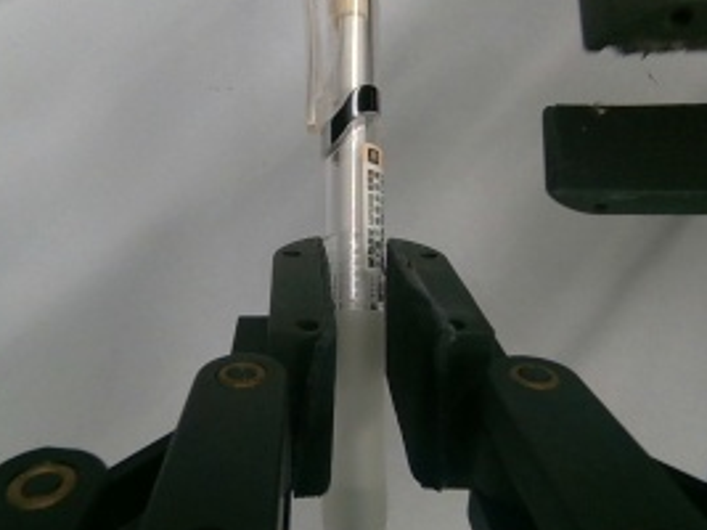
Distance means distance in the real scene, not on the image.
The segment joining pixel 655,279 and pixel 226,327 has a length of 164 mm.
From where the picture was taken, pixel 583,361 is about 206 mm away.
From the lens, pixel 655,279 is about 225 mm away.
